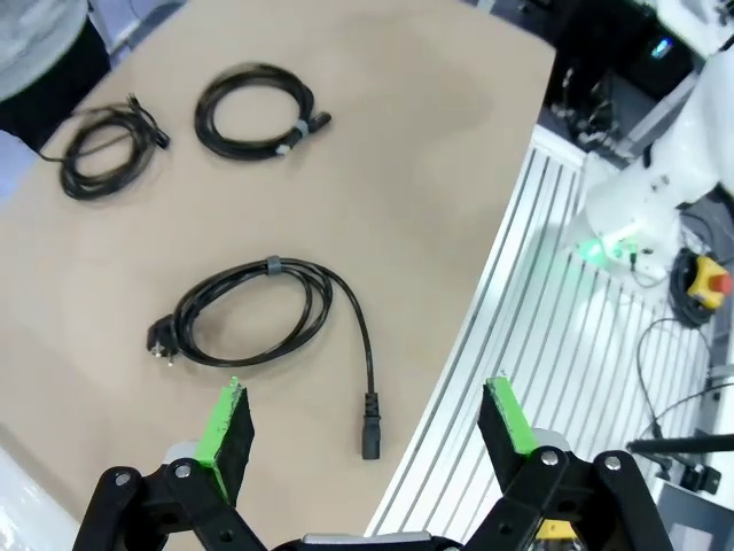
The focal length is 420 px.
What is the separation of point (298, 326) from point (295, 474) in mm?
145

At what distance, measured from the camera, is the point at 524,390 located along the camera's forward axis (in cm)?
56.7

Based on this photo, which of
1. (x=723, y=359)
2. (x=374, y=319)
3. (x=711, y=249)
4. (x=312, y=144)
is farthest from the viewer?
(x=711, y=249)

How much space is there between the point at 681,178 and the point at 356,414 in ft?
1.800

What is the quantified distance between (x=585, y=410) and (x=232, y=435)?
61.1cm

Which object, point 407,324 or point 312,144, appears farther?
point 312,144

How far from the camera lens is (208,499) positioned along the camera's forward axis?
0.083m

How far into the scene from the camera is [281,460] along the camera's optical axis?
0.369 meters

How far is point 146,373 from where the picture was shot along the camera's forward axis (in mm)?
375

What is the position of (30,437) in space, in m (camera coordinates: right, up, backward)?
(-0.372, -0.171, -0.331)

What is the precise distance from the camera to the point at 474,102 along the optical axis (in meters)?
0.529

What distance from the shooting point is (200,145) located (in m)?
0.457

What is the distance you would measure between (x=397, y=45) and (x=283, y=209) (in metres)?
0.321

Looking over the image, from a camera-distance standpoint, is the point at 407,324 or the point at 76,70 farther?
the point at 76,70

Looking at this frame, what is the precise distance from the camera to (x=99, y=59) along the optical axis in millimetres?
593

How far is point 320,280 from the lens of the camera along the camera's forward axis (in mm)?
424

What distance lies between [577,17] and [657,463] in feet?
5.055

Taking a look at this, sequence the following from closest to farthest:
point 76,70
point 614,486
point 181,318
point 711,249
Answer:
point 614,486
point 181,318
point 76,70
point 711,249

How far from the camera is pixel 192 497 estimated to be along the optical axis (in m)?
0.083

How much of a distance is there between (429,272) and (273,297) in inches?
6.54

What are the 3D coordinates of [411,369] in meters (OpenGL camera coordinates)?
(0.046, -0.085, -0.411)

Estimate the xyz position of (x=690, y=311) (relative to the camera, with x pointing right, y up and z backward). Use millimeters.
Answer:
(631, -53, -632)

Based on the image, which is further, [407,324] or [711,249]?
[711,249]
